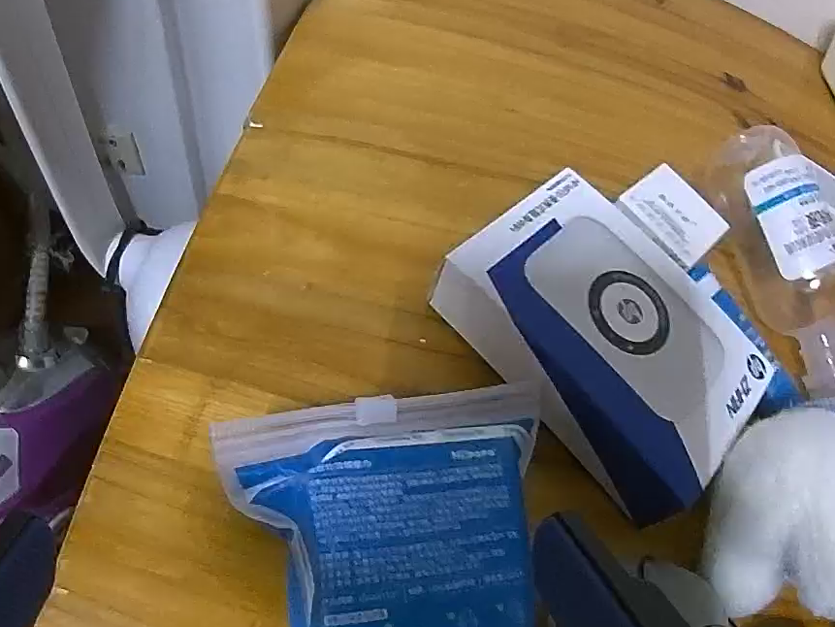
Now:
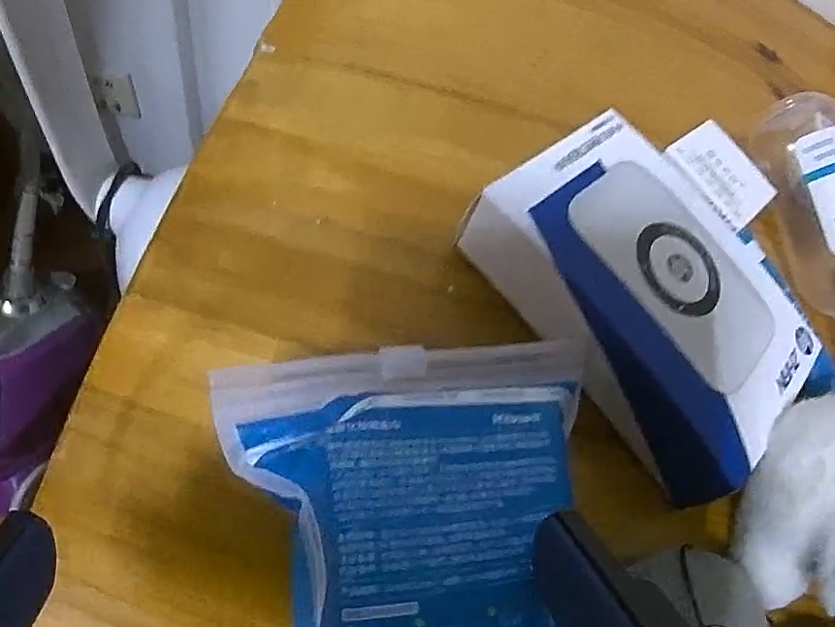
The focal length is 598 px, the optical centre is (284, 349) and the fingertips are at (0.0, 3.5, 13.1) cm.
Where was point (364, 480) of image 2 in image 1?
[340, 510]
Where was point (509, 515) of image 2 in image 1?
[465, 536]
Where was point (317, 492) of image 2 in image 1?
[304, 522]
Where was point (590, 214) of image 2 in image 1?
[544, 270]
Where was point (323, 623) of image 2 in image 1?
out of view
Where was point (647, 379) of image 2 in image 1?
[597, 413]
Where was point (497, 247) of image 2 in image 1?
[462, 303]
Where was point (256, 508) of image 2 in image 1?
[256, 538]
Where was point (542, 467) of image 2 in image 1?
[495, 494]
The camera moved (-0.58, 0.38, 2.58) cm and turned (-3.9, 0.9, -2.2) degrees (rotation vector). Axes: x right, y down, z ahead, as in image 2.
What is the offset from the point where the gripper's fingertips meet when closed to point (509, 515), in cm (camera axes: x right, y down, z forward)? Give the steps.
Same point in image 1: (465, 536)
Lens distortion: large, but it mostly cancels out here
Corrected for the turn = (465, 536) rotated by (3.9, -0.9, 2.2) degrees = (445, 498)
Parallax in x = 445 - 509 = -64 px
Pixels from centre = 445 - 284 = 161 px
Depth = (focal length × move right - pixels from centre × move ahead) / parallax = (598 × (-0.58) - 161 × 2.58) / (-64) = (-346.84 - 415.38) / (-64) = -762.22 / (-64) = 11.9 cm
Right of the camera ≈ 4.8 cm
Down from the camera ≈ 3.6 cm
From the fingertips = (right, down, depth) - fingertips = (4.8, 3.6, 11.9) - (0.0, 3.5, 13.1) = (4.8, 0.1, -1.2) cm
Is that point where the fingertips would close? maybe
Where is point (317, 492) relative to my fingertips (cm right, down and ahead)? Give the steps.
Same point in image 1: (304, 522)
Lens distortion: small
Corrected for the turn = (304, 522) rotated by (3.9, -0.9, 2.2) degrees = (289, 479)
Parallax in x = 289 - 317 = -28 px
Pixels from centre = 289 - 284 = 5 px
Depth = (focal length × move right - pixels from centre × move ahead) / parallax = (598 × (-0.58) - 5 × 2.58) / (-28) = (-346.84 - 12.9) / (-28) = -359.74 / (-28) = 12.8 cm
Right of the camera = (x - centre x) × depth / focal length = (317 - 284) × 12.8 / 598 = 0.7 cm
Down from the camera = (y - centre y) × depth / focal length = (492 - 349) × 12.8 / 598 = 3.1 cm
From the fingertips = (right, down, depth) - fingertips = (0.7, 3.1, 12.8) - (0.0, 3.5, 13.1) = (0.7, -0.4, -0.3) cm
Is that point where the fingertips would close? yes
